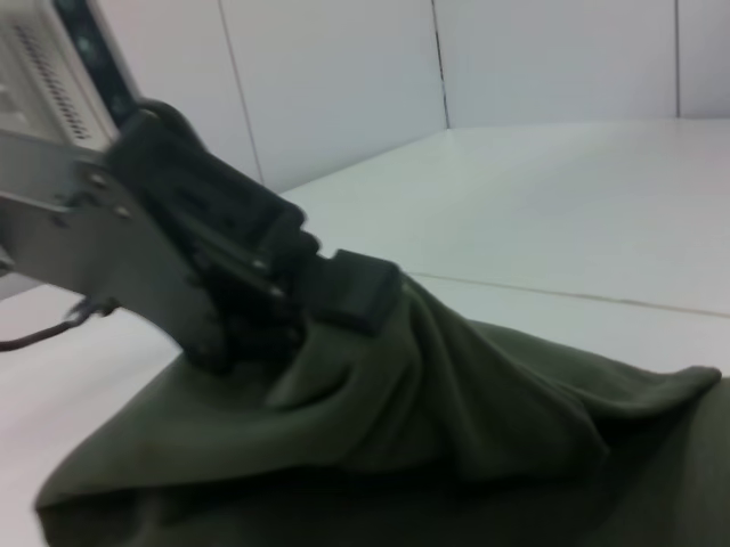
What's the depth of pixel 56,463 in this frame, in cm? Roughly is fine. 40 centimeters
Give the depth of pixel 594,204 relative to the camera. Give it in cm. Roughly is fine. 69 centimeters
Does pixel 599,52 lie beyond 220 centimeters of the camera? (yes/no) no
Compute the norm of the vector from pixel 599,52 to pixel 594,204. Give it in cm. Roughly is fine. 43 centimeters
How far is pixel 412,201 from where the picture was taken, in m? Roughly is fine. 0.83 meters
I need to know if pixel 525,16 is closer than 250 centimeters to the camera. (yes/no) yes
